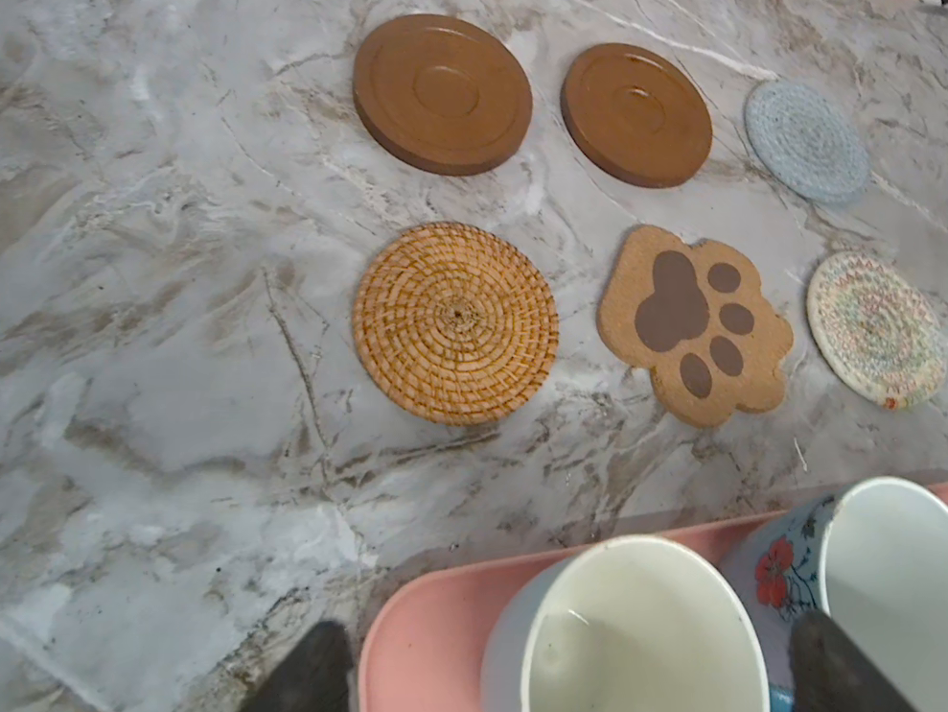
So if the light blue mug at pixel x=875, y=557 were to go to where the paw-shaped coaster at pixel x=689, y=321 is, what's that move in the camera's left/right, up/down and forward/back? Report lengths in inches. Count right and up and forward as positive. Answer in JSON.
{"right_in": -2.4, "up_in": 3.5, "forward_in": 4.0}

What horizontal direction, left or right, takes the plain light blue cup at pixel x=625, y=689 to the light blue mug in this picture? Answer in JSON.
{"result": "right"}

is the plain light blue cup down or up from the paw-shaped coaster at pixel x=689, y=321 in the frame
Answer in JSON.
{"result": "down"}

